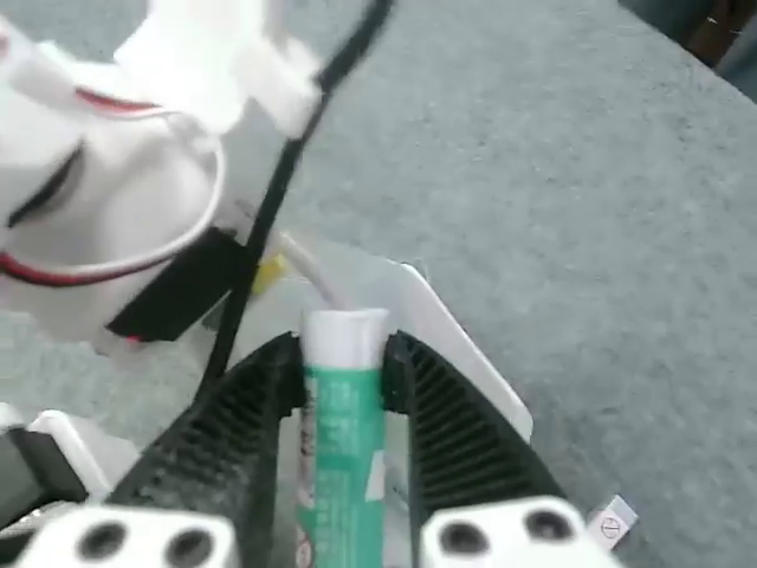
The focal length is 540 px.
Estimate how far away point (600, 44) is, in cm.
43.8
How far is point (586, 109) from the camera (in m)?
0.412
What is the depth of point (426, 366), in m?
0.121
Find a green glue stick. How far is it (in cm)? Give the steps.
Position in the image: (340, 494)
Edge pixels: (301, 437), (383, 439)
Apparent span = sqrt((383 - 301)^2 + (439 - 437)^2) = 82 px
Actual span ≈ 2.0 cm
Depth = focal length * actual span / apparent span = 540 * 2.0 / 82 = 13.2 cm
